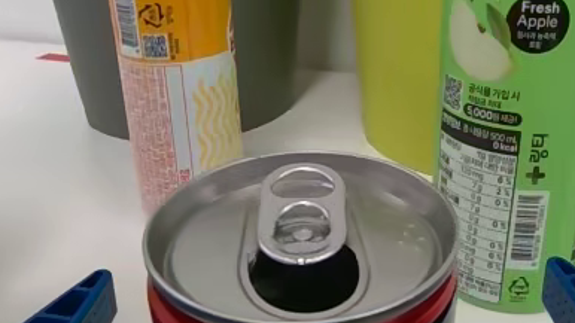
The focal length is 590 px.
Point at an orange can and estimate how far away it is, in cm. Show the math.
Pixel: (172, 23)
Opposite edges: (121, 78), (234, 62)
Apparent size = sqrt((234 - 121)^2 + (78 - 62)^2) = 114 px
Actual size: about 4.9 cm
Distance = focal length * actual size / apparent size = 590 * 4.9 / 114 = 25.4 cm
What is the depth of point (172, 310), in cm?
8.4
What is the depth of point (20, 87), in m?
0.494
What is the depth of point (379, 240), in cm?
9.5
